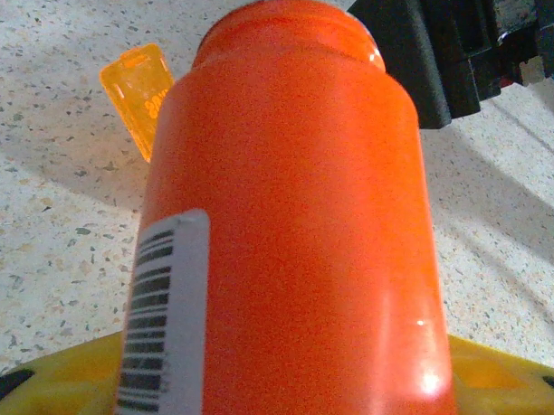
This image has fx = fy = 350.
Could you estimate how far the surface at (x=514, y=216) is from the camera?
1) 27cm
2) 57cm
1
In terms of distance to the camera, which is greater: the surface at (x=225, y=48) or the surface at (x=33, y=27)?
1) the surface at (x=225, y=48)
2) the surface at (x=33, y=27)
2
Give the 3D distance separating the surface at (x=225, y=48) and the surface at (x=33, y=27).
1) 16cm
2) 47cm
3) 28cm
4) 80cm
1
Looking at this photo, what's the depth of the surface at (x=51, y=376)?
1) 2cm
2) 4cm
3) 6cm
3
